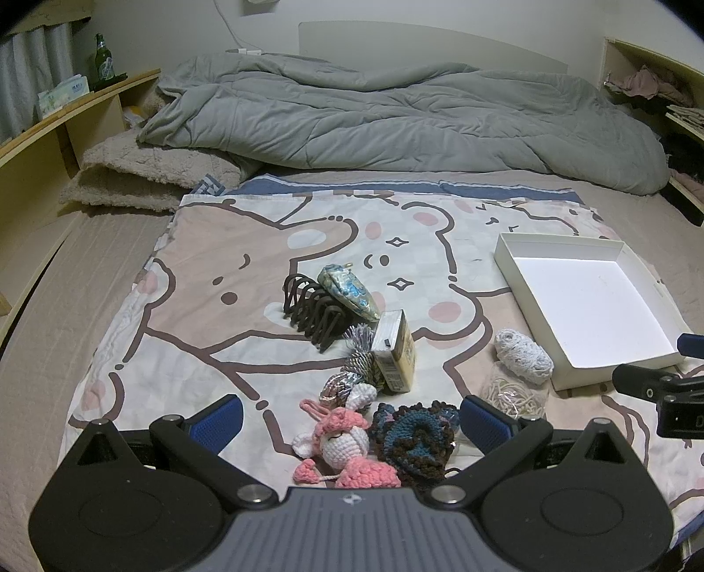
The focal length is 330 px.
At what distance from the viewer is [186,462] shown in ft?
0.229

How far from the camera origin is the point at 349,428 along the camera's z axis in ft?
0.885

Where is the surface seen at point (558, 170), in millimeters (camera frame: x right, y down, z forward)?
(627, -460, 775)

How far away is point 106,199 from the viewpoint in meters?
0.592

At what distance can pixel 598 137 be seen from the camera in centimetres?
77.4

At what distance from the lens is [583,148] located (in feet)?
2.478

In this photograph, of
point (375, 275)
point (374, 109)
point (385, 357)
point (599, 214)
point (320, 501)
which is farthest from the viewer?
point (374, 109)

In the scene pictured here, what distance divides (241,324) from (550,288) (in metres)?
0.466

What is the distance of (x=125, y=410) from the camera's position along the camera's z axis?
0.306 metres

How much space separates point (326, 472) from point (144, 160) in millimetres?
717

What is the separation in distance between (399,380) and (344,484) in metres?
0.126

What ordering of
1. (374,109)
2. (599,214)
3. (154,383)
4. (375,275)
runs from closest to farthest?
(154,383) → (375,275) → (599,214) → (374,109)

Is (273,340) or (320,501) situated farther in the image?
(273,340)

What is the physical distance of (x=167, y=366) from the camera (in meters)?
0.360

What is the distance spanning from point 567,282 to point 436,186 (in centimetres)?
36.5

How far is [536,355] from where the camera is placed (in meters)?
0.332

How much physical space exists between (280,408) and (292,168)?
0.652m

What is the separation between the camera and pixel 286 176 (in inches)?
29.15

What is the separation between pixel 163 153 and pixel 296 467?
0.696 metres

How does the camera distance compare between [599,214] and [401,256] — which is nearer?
[401,256]

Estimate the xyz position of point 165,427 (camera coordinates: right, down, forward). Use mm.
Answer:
(-56, 32, 84)

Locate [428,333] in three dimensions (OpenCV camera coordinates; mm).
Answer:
(95, 14, 399)

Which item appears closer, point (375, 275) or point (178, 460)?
point (178, 460)
